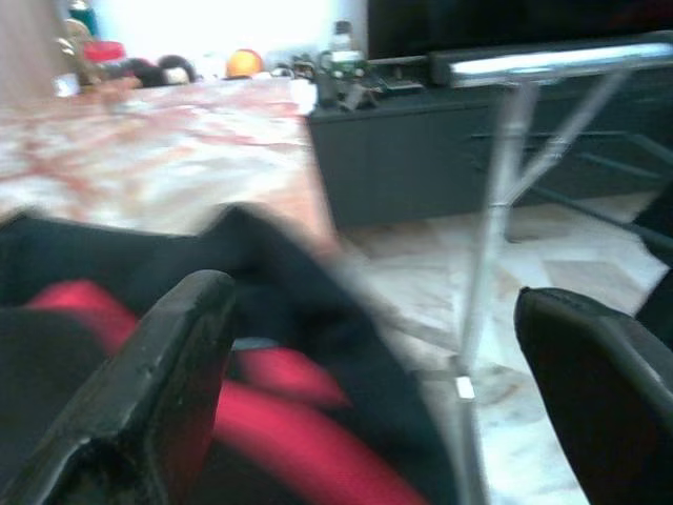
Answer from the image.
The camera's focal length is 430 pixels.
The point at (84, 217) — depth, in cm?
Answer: 35.5 centimetres
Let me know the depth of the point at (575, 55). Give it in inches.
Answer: 15.1 inches
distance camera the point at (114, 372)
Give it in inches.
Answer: 2.4 inches
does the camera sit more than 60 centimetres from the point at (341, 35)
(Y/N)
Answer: Y
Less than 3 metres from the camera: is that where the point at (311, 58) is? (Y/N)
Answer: Y
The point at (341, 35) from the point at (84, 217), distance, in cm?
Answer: 121.1 centimetres
